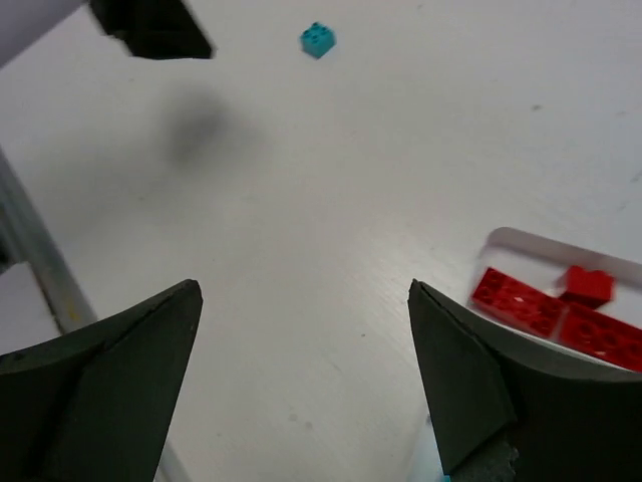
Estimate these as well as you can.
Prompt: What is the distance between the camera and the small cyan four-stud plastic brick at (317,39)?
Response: 18.7 inches

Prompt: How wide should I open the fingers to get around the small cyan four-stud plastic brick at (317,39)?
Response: 1.5 inches

